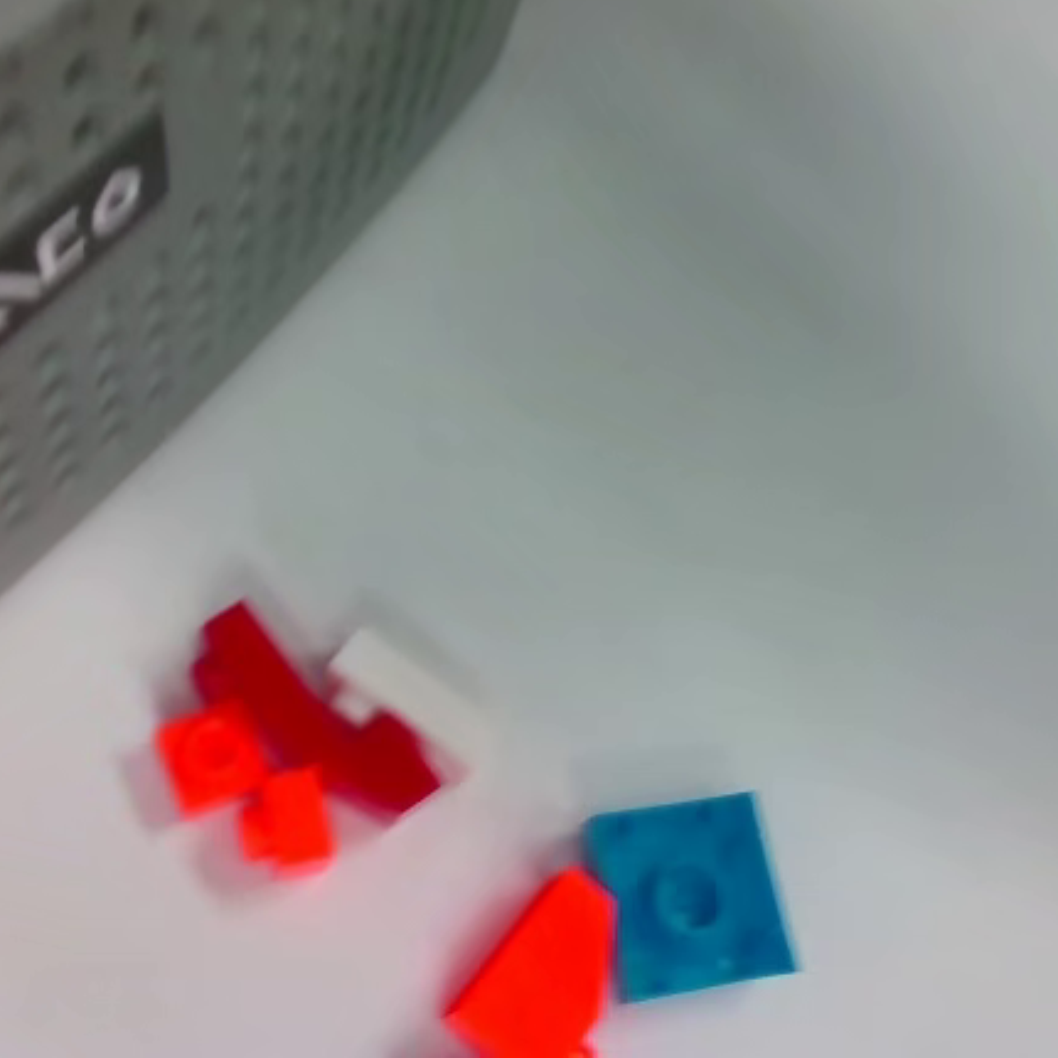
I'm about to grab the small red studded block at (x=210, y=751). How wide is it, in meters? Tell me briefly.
0.015 m, roughly.

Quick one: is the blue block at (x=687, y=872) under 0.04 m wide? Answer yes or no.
yes

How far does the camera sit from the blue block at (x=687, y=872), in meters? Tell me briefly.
Around 0.266 m.

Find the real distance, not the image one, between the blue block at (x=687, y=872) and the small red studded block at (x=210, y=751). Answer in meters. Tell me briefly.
About 0.086 m.

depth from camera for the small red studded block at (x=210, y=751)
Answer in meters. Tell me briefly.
0.251 m or so.

